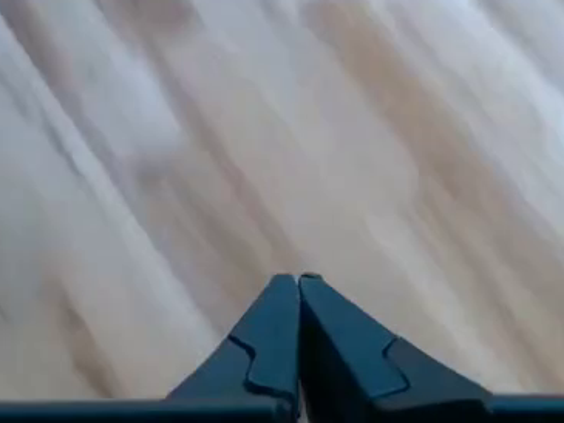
Query: What is the depth value of the spot at (527, 25) in centimetres?
Result: about 29.3 centimetres
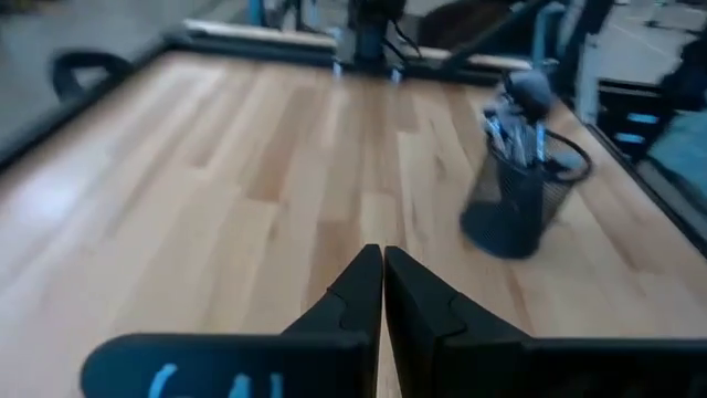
Query: What is the depth value of the spot at (600, 153) in centimetres?
Result: about 52.1 centimetres
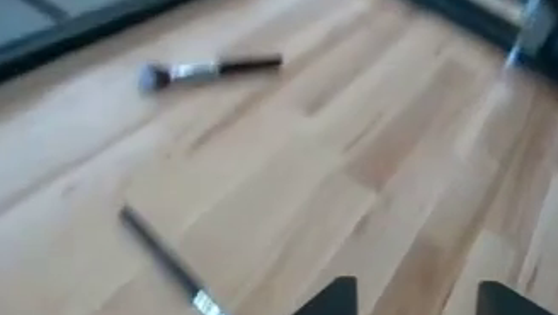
Query: What is the depth value of the spot at (155, 62) in centimetres?
Result: about 51.7 centimetres
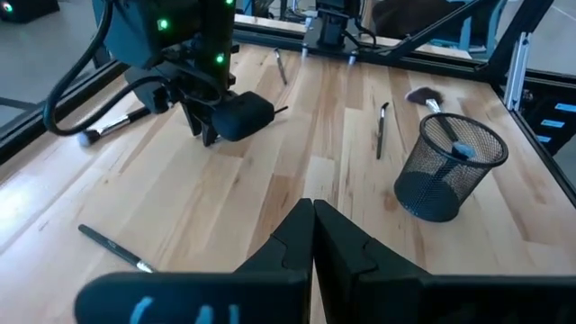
Query: What is the depth value of the spot at (354, 62) in centimetres?
Result: about 65.5 centimetres
